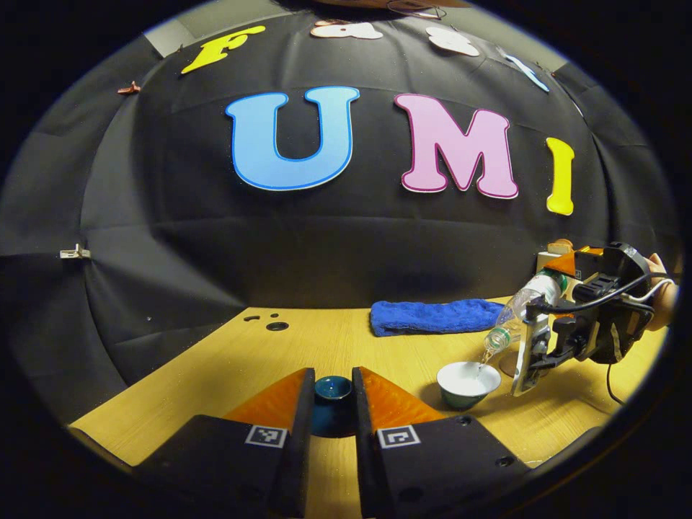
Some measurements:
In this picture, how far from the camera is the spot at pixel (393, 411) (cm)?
Maybe 8.2 centimetres.
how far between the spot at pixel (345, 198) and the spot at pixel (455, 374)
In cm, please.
Best guess: 44.1 centimetres.
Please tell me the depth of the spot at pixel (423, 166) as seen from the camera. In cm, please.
Around 48.1 centimetres.
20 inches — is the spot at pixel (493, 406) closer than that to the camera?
yes
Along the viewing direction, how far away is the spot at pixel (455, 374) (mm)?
Around 238 millimetres.
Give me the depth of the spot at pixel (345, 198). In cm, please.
The camera is 50.8 centimetres from the spot at pixel (345, 198).
